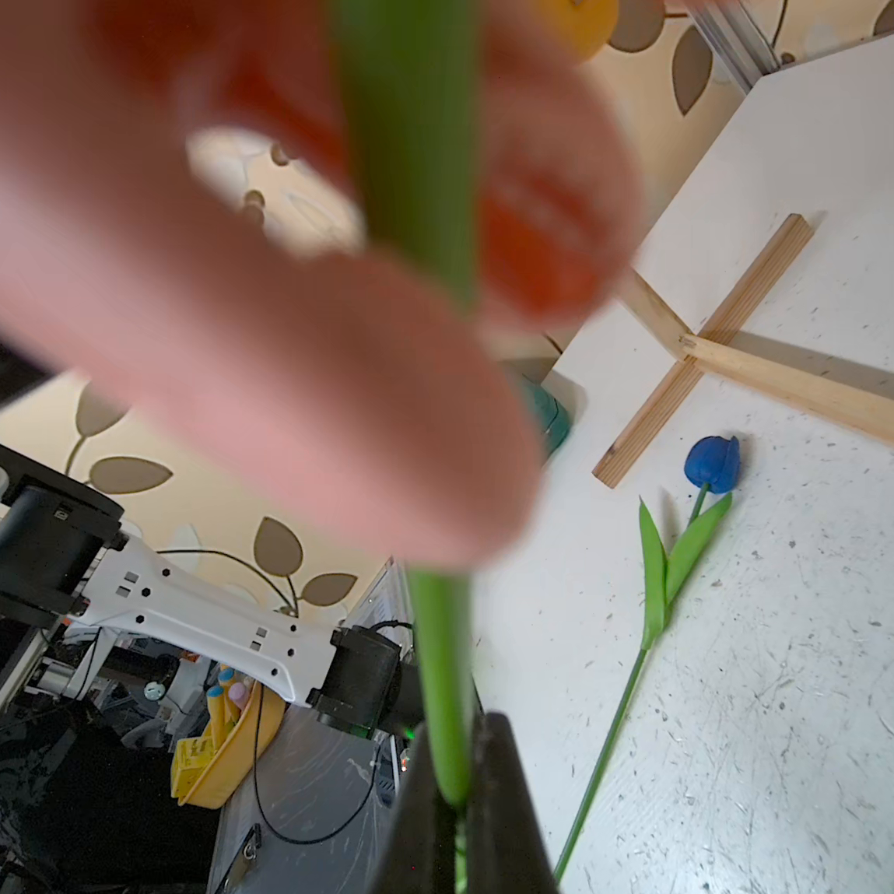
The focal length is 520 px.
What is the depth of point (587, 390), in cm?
61.3
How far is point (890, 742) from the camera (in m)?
0.254
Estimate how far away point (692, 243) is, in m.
0.578
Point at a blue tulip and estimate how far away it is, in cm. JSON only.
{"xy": [712, 461], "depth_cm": 38.7}
